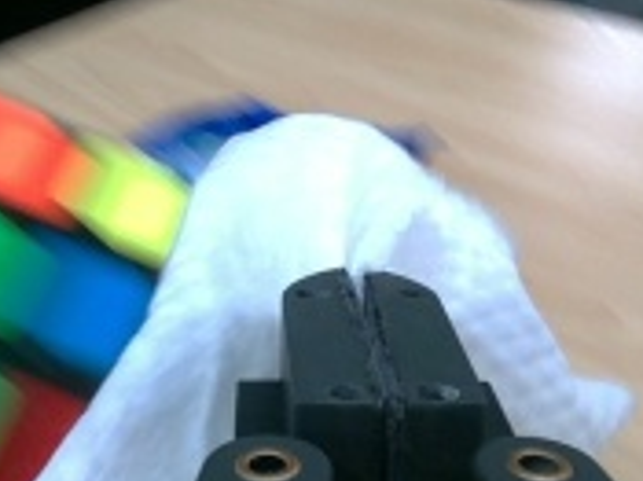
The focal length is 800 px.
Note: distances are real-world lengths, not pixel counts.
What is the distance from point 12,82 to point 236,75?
14.1 cm

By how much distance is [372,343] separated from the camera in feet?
0.30

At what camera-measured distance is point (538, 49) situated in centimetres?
48.2

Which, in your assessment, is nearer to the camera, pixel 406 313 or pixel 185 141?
pixel 406 313

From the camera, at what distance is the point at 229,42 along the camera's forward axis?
51.7 centimetres

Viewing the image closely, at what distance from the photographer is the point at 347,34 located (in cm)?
51.5

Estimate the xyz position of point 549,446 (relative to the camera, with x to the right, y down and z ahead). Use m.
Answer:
(0.021, 0.019, 0.073)

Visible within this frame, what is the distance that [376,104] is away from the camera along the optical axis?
0.44m

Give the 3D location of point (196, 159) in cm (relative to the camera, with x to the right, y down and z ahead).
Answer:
(-5.3, -3.4, 34.0)

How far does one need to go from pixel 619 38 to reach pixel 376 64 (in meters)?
0.14

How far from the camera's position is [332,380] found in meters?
0.08

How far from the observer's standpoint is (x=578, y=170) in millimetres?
376

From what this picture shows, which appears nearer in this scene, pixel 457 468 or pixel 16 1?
pixel 457 468

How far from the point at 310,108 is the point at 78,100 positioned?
13.8cm

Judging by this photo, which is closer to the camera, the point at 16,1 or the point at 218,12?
the point at 218,12

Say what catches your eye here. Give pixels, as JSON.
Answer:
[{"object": "wipe", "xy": [284, 218]}]

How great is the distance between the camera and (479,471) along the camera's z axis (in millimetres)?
69

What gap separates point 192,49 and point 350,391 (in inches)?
18.07
